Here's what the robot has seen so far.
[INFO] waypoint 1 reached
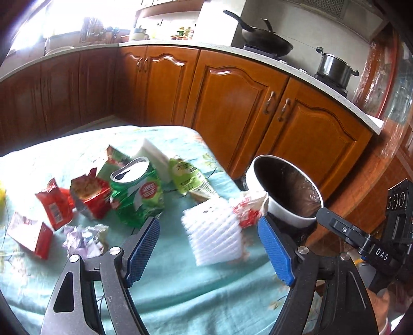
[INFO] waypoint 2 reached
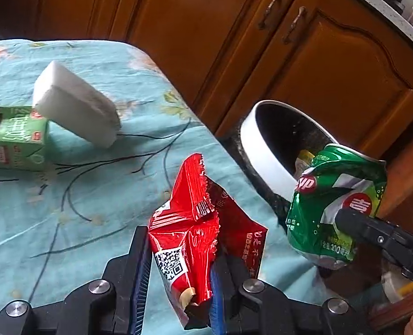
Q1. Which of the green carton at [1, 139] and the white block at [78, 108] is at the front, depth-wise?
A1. The green carton is in front.

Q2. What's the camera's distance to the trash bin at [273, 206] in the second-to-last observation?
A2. The camera is 277 millimetres from the trash bin at [273, 206] in the second-to-last observation.

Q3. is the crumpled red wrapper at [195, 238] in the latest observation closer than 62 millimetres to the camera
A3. no

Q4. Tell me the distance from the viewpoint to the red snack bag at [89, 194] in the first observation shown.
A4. Roughly 175 millimetres from the viewpoint.

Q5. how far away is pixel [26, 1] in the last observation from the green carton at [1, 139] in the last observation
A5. ~1117 millimetres

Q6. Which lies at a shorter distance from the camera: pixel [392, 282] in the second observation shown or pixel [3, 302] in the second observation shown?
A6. pixel [3, 302] in the second observation shown

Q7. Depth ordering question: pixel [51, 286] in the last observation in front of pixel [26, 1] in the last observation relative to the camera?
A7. yes

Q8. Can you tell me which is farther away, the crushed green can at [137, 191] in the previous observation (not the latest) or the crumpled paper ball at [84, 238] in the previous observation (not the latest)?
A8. The crushed green can, I'd say.

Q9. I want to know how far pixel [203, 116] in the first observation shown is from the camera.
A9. Its depth is about 885 millimetres.

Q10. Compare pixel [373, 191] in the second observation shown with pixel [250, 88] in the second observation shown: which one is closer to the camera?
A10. Pixel [373, 191] in the second observation shown is nearer.

